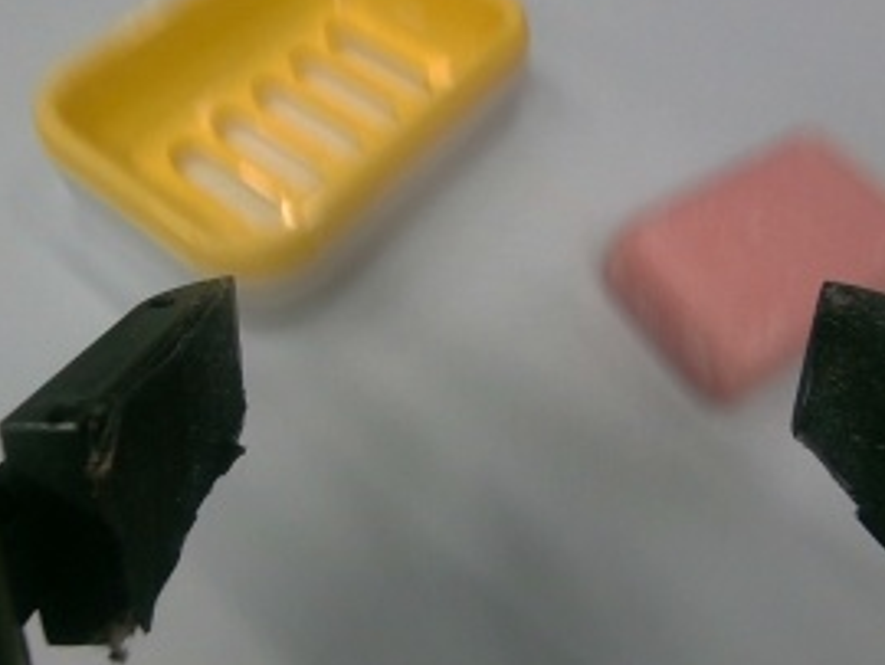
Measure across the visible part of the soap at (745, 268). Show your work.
Real size ≈ 8.0 cm
Endpoints: (645, 339), (876, 178)
Apparent size = √((876 - 645)² + (339 - 178)²) = 282 px
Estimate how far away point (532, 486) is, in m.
0.177
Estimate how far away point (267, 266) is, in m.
0.168
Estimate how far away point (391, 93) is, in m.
0.232
